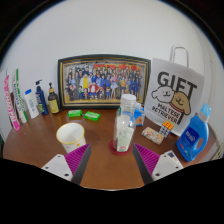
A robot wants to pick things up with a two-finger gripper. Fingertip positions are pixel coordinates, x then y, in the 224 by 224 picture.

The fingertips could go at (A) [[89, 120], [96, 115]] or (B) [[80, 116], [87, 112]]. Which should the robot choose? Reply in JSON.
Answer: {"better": "A", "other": "misses"}

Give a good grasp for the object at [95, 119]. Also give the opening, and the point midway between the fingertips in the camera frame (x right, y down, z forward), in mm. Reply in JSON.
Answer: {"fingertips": [[83, 117], [99, 119]], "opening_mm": 90, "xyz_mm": [-114, 38, 462]}

